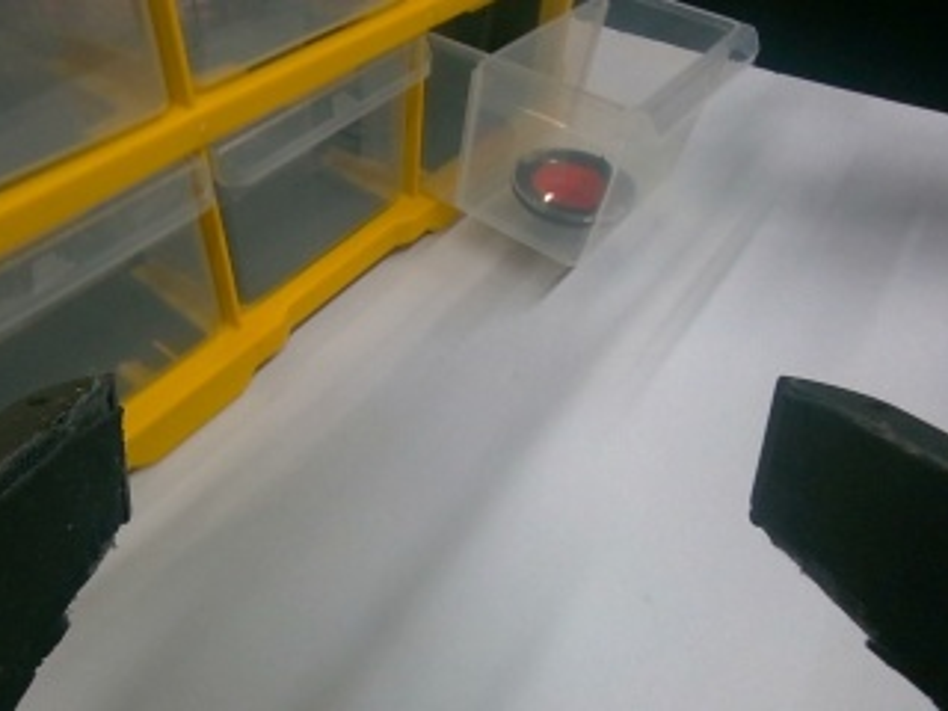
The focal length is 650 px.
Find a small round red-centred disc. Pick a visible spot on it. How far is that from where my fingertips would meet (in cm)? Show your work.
Where the fingertips would meet: pixel (437, 398), depth ≈ 11.4 cm
Small round red-centred disc: pixel (567, 182), depth ≈ 27.4 cm
Ahead = object depth - fingertip depth = 27.4 - 11.4 = 16.0 cm
Right of the fingertips ≈ 6.9 cm
Down from the fingertips ≈ -8.2 cm
Total distance = √(ahead² + right² + down²) = √(16.0² + 6.9² + (-8.2)²) = 19.3 cm
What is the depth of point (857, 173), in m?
0.398
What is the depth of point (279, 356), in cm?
29.3
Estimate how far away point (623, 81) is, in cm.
34.5
